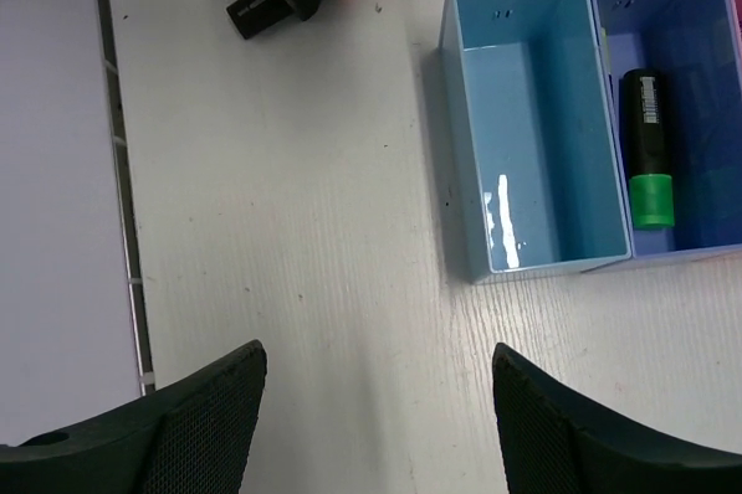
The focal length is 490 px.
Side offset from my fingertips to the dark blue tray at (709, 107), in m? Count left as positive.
-0.186

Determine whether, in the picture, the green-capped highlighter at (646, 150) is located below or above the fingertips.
Above.

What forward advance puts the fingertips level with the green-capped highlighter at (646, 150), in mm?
186

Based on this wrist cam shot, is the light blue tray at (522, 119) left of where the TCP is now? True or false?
False.

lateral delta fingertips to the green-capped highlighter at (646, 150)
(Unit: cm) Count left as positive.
-16.2

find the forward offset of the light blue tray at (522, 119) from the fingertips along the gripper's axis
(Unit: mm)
216

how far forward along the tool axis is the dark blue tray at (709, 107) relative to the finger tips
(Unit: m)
0.184

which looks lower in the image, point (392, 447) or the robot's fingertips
Point (392, 447).

